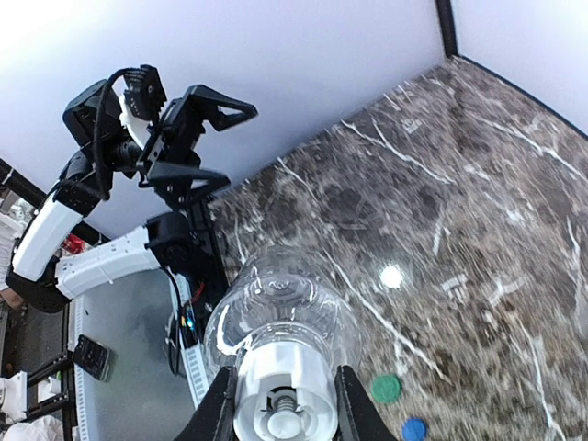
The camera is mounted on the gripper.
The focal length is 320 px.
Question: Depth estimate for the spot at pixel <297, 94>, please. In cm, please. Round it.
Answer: ~63 cm

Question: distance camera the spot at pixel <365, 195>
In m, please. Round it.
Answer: ~0.53 m

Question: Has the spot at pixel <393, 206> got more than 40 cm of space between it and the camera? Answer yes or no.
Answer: yes

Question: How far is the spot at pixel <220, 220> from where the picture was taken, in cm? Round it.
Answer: ~65 cm

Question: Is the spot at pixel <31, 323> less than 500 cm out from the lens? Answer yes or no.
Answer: yes

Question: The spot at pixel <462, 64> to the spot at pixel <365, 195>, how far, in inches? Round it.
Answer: ~17 in

